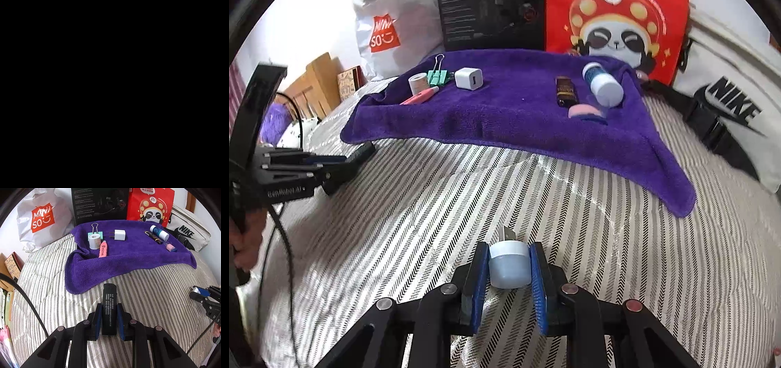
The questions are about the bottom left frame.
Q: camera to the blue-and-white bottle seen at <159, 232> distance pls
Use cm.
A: Roughly 23 cm from the viewpoint.
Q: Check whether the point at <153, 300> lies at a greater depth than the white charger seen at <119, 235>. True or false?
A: False.
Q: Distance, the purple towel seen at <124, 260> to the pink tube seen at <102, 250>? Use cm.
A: Around 6 cm, point to point.
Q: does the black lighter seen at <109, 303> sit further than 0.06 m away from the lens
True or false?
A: True.
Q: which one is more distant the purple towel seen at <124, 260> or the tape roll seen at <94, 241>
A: Looks like the tape roll.
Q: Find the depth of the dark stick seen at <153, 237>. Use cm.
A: It's about 23 cm away.
